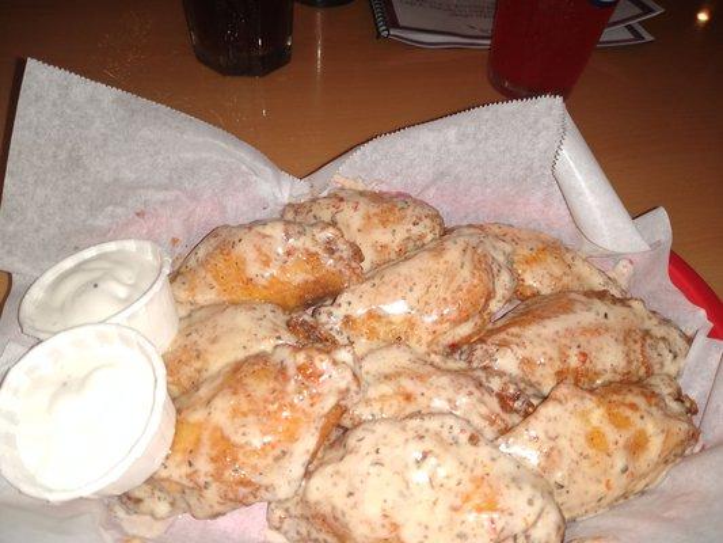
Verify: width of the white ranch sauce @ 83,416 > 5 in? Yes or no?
No
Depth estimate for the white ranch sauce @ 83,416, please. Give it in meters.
Close to 0.349 m.
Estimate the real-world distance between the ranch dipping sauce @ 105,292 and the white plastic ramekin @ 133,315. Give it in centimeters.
Roughly 1.8 cm in a straight line.
